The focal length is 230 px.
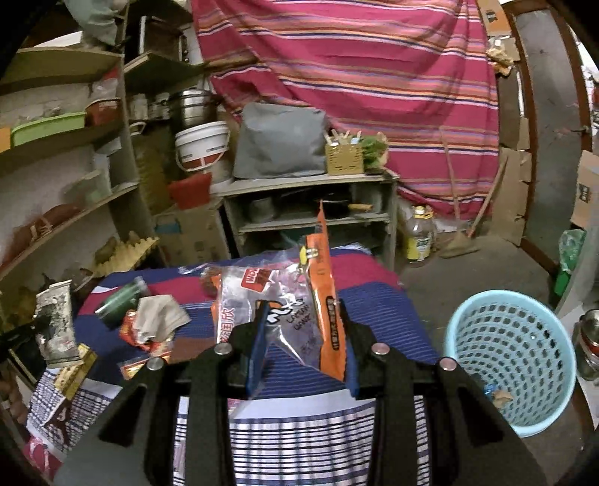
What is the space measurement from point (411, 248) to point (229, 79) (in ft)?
4.664

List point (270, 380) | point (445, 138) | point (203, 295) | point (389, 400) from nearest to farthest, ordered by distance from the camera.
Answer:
point (389, 400) → point (270, 380) → point (203, 295) → point (445, 138)

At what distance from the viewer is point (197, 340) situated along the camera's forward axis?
0.255m

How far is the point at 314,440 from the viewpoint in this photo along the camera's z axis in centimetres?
17.1

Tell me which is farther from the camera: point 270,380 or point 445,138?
point 445,138

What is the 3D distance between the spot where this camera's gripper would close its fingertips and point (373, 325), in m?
0.209

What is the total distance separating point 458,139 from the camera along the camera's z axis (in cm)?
110.5

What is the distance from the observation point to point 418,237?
3.746 ft

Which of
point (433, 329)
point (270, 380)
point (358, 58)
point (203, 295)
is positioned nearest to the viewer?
point (270, 380)

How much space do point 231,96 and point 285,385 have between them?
139.1 cm

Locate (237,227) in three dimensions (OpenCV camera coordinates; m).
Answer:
(-0.292, -0.084, 1.047)

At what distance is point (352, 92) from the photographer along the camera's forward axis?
3.380 feet

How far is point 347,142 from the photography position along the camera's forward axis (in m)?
0.893

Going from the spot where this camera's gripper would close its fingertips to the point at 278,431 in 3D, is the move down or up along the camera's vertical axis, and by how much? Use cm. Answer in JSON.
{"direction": "down", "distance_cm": 15.9}

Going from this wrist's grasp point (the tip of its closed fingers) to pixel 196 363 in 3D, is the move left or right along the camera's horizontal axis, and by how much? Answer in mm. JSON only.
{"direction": "left", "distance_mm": 35}

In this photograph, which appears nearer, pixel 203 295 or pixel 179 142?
pixel 203 295

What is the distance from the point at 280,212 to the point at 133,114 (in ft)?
3.149

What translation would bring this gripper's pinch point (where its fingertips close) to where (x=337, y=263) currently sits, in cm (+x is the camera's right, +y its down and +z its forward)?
(7.1, -0.3, 31.1)

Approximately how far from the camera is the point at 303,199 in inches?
48.10

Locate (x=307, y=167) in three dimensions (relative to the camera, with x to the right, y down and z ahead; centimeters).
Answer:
(3.1, -33.9, 96.3)

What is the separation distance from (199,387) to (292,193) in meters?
1.101

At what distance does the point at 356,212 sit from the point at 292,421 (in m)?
0.938

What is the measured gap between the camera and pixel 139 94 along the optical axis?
33.29 inches

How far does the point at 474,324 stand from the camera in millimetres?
292

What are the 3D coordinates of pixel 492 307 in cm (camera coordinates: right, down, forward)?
(32.6, 10.4, 27.9)

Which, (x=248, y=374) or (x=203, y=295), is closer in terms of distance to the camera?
(x=248, y=374)

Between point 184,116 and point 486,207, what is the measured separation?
6.507ft
